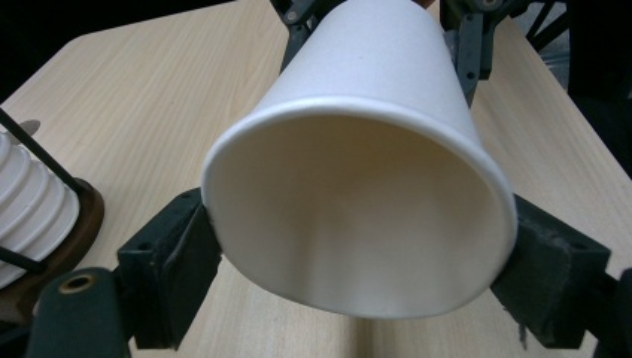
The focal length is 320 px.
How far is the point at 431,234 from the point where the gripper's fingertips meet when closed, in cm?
3.3

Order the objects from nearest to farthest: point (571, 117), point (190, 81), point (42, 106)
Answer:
point (571, 117) → point (190, 81) → point (42, 106)

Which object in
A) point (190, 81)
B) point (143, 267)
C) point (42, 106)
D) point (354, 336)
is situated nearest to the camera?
point (143, 267)

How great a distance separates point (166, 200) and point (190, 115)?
99 mm

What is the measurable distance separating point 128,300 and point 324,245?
2.18 inches

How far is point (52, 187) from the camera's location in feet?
0.692

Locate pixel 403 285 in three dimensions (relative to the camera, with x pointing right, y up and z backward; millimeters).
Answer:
(25, -30, -91)

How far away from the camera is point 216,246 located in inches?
3.39

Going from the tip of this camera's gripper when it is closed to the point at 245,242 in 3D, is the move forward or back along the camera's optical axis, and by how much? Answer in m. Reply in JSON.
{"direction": "back", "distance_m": 0.024}

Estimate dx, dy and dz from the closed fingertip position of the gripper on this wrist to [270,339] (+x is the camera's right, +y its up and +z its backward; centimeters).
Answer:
(-3.2, -7.1, -4.5)

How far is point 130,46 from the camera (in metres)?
0.436

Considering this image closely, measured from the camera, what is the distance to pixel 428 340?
0.471ft

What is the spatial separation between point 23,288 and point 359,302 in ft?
0.715

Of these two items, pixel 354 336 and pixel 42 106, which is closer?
pixel 354 336

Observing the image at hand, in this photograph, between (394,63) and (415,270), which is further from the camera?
(415,270)

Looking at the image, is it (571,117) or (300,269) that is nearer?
(300,269)

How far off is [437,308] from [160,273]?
0.218ft

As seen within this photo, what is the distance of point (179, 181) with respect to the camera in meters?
0.245

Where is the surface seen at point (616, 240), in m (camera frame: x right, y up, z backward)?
(0.144, -0.029, -0.154)

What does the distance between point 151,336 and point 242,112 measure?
23.7cm

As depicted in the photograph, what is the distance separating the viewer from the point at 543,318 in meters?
0.064

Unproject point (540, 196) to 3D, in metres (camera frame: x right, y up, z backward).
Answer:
(0.124, -0.009, -0.177)

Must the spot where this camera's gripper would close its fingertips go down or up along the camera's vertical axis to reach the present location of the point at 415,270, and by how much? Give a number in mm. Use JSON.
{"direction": "down", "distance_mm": 18}

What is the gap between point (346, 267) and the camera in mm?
99

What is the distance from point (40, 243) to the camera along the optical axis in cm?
20.0

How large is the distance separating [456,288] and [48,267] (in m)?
0.239

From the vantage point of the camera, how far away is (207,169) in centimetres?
7.0
